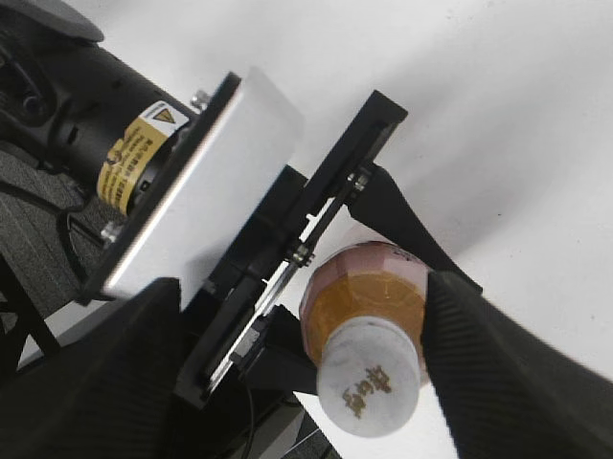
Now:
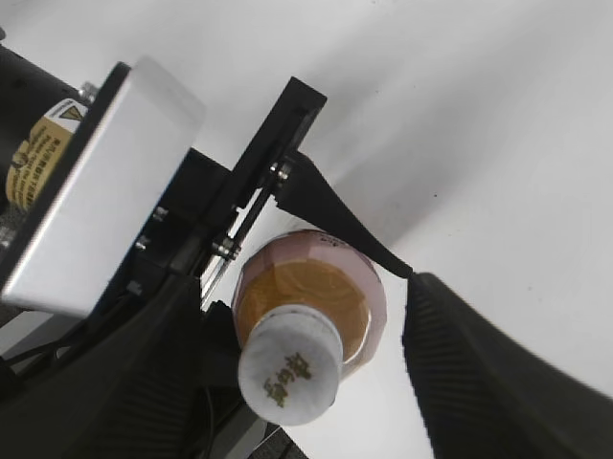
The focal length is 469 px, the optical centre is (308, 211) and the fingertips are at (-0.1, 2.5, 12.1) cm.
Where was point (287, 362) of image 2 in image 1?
[367, 374]
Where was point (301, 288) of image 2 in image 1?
[375, 300]
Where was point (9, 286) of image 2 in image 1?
[113, 278]
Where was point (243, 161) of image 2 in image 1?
[321, 170]
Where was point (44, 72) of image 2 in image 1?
[139, 74]
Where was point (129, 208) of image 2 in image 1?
[229, 212]
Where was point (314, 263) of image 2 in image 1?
[389, 276]
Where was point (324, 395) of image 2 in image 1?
[402, 410]
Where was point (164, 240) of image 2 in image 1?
[244, 242]
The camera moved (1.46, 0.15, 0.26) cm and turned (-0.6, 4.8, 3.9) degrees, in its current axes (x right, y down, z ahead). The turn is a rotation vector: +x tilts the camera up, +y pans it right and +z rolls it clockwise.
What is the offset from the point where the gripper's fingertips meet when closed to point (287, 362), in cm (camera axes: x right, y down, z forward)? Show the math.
In image 1: (367, 374)
Lens distortion: small
Without the rotation = (367, 374) rotated by (0.6, -4.8, -3.9) degrees = (338, 364)
Shift in x = 338 - 287 = 51 px
Pixels from centre = 338 - 308 = 30 px
Depth = (focal length × move right - pixels from centre × move ahead) / shift = (469 × 1.46 - 30 × 0.26) / 51 = (684.74 - 7.8) / 51 = 676.94 / 51 = 13.3 cm
Right of the camera = (x - centre x) × depth / focal length = (287 - 308) × 13.3 / 469 = -0.6 cm
Down from the camera = (y - centre y) × depth / focal length = (362 - 211) × 13.3 / 469 = 4.3 cm
From the fingertips = (right, down, depth) - fingertips = (-0.6, 4.3, 13.3) - (-0.1, 2.5, 12.1) = (-0.5, 1.8, 1.2) cm
If I closed now, would that point be between the fingertips? no
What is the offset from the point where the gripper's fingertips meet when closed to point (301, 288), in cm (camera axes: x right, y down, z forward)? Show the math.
In image 1: (375, 300)
Lens distortion: small
Without the rotation = (375, 300) rotated by (0.6, -4.8, -3.9) degrees = (341, 291)
Shift in x = 341 - 301 = 40 px
Pixels from centre = 341 - 308 = 33 px
Depth = (focal length × move right - pixels from centre × move ahead) / shift = (469 × 1.46 - 33 × 0.26) / 40 = (684.74 - 8.58) / 40 = 676.16 / 40 = 16.9 cm
Right of the camera = (x - centre x) × depth / focal length = (301 - 308) × 16.9 / 469 = -0.3 cm
Down from the camera = (y - centre y) × depth / focal length = (288 - 211) × 16.9 / 469 = 2.8 cm
From the fingertips = (right, down, depth) - fingertips = (-0.3, 2.8, 16.9) - (-0.1, 2.5, 12.1) = (-0.2, 0.3, 4.8) cm
If I closed now, would that point be between the fingertips? no
